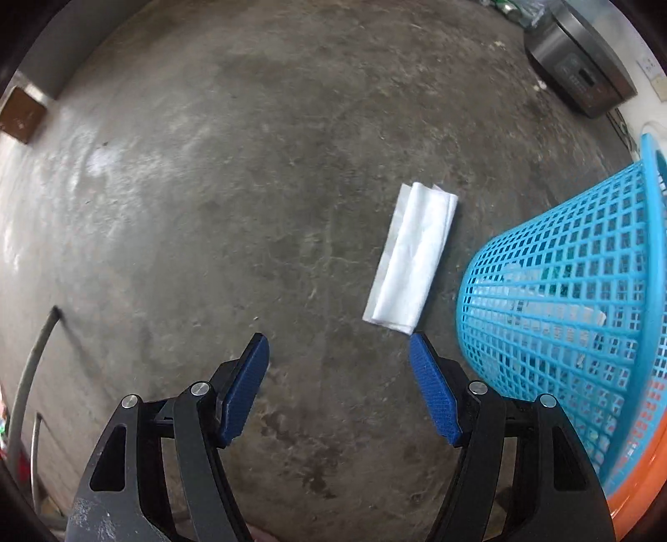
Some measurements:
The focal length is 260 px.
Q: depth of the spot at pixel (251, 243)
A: I'd say 22.6 cm.
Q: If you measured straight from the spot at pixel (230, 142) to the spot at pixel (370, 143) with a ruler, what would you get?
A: It comes to 14.7 cm.
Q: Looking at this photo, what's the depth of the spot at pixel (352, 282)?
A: Depth: 23.4 cm.
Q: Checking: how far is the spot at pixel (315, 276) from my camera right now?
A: Approximately 23.1 cm.
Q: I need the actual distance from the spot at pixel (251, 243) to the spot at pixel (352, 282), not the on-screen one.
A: 10.1 cm
